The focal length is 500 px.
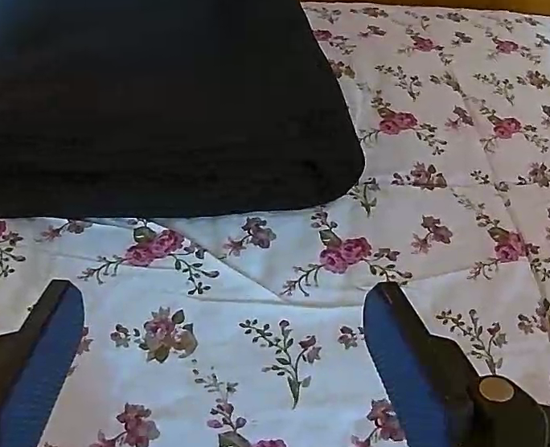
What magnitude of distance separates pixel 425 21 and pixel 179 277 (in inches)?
13.75

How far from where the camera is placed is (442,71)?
37.5 cm

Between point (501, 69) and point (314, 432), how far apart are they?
0.342 meters

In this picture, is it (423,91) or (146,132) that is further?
(423,91)

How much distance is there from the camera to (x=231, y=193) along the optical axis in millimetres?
256

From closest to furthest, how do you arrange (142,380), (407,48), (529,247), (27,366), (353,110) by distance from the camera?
(27,366)
(142,380)
(529,247)
(353,110)
(407,48)

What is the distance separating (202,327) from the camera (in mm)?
219

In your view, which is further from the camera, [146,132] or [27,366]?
[146,132]

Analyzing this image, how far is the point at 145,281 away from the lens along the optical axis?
23.1 centimetres

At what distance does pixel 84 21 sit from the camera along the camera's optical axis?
271 millimetres

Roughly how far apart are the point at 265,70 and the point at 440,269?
13.9 centimetres

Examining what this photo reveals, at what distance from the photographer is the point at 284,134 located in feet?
0.780

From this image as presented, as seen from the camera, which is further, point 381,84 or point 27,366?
point 381,84

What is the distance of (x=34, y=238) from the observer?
240 millimetres

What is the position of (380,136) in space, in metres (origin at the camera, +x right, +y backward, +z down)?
(0.070, -0.318, -0.056)

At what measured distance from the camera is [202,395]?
7.72 inches

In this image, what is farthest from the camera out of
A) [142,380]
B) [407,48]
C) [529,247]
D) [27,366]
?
[407,48]

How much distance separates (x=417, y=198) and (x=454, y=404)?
0.219 meters

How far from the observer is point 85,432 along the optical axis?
179mm

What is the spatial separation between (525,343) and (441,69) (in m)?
0.241

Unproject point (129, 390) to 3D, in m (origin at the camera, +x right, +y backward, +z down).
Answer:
(-0.059, -0.194, 0.072)

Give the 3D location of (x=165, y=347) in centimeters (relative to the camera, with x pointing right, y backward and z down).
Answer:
(-4.7, -21.0, 5.6)

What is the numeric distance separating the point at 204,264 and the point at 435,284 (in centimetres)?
11.7
